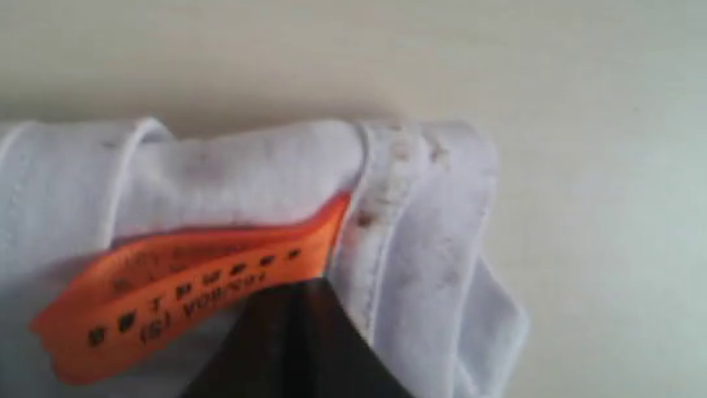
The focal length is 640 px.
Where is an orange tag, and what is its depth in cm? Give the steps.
Position in the image: (181, 298)
Opposite edges: (43, 346), (350, 196)
Span in the image = sqrt((350 - 43)^2 + (346 - 196)^2) = 342 px
True span: about 5.3 cm
Depth = focal length * true span / span in the image = 640 * 5.3 / 342 = 9.9 cm
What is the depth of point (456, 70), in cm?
13.5
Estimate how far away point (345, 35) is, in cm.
13.0
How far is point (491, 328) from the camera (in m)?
0.129
